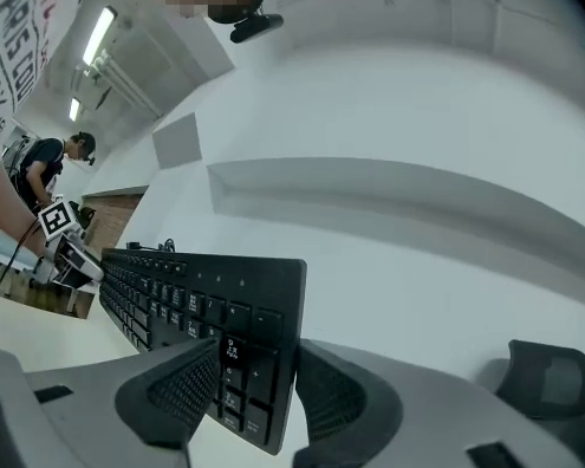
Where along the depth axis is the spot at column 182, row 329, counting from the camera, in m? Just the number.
0.102
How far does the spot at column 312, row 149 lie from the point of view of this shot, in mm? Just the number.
533
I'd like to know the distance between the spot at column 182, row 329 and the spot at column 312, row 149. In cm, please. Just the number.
56.0
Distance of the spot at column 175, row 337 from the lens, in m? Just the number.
0.103
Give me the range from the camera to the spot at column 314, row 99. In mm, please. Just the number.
604
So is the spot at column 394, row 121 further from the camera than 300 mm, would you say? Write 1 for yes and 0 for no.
1
